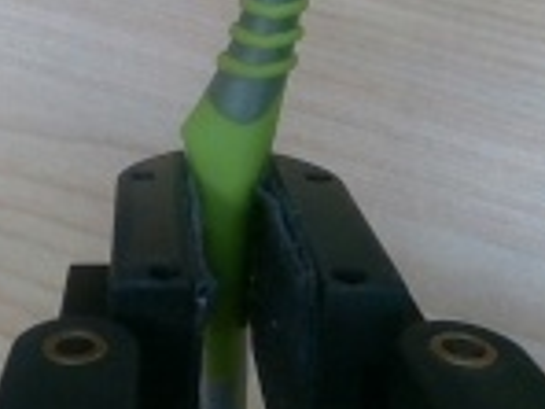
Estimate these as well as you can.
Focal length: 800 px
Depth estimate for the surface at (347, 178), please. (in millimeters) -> approximately 199 mm
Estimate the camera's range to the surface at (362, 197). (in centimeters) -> approximately 19.9 cm
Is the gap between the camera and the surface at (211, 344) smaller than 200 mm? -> yes
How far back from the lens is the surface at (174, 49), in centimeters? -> approximately 20.3 cm
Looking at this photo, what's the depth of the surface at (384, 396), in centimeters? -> approximately 8.0 cm
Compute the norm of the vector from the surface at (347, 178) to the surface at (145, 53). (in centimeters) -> approximately 6.0 cm
